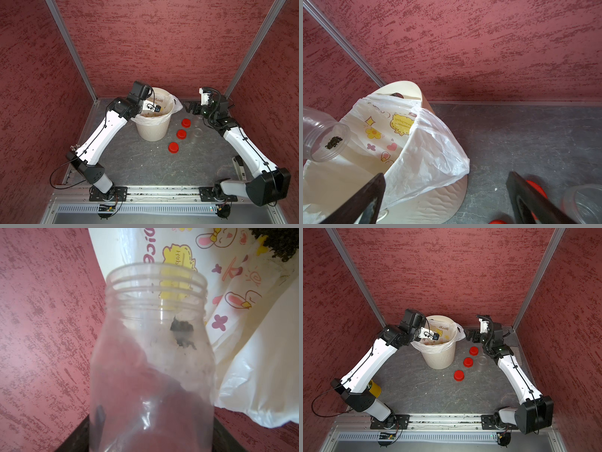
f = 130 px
Projected onto the approach axis, the distance from the fingertips to the bin at (441, 195) comes to 91 mm.
To aim directly at the bin at (441, 195), the end effector must shift, in its own camera frame, down.
The side offset from the fingertips to the bin at (441, 195) works out to 7 mm to the left.
